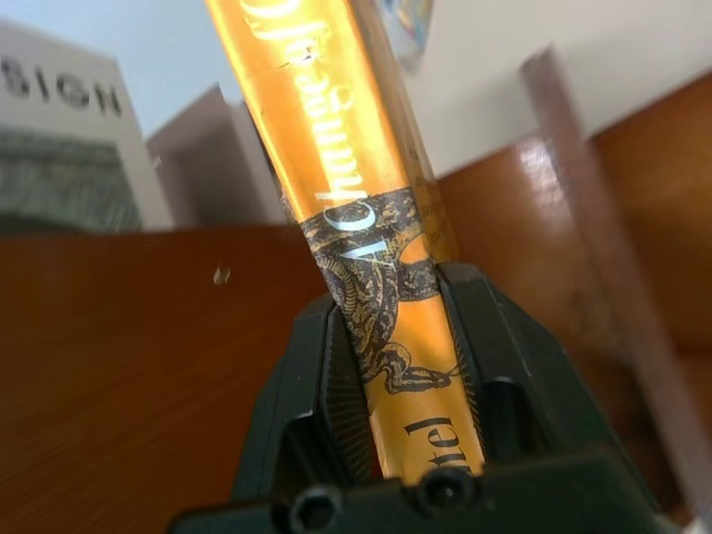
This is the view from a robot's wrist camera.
The book seen at <367, 223> — depth? [cm] Just the number.
Answer:
8.7
So how far is the book seen at <367, 223> from the surface at <406, 401>? [cm] Just the number.
Answer:
3.7
closer to camera: the surface at <285, 111> or the surface at <41, 96>?
Answer:
surface at <285, 111>
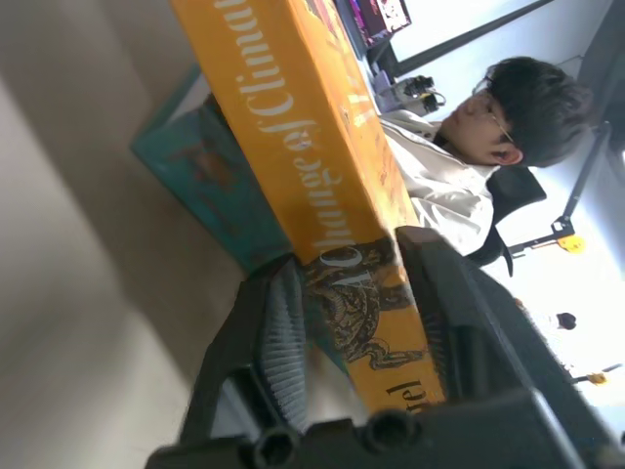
The person seen at <488, 137> — depth? [cm] Just the number.
Answer:
81.3
So how far is the surface at <298, 161> from the person seen at <488, 137>? [cm] Just the number.
Answer:
83.2
closer to camera: the surface at <357, 244> or the surface at <158, 184>?
Answer:
surface at <357, 244>
